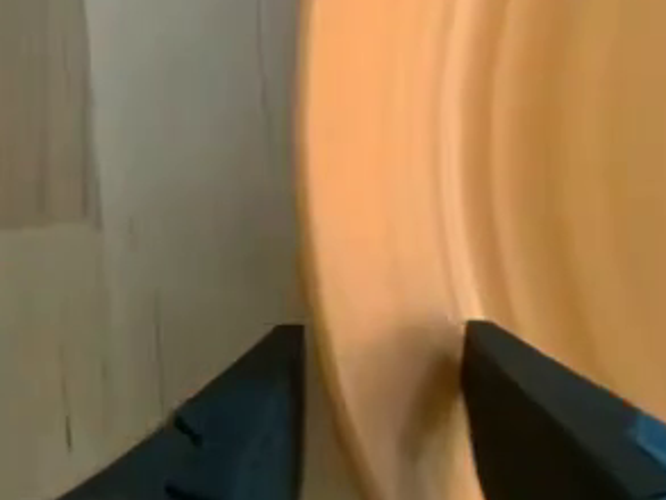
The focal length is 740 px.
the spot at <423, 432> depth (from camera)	9.6 cm
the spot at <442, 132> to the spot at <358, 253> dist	2.5 cm
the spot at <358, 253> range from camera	9.4 cm
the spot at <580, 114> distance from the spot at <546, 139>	0.7 cm
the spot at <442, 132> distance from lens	10.7 cm
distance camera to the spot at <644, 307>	11.5 cm
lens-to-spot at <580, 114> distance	11.4 cm
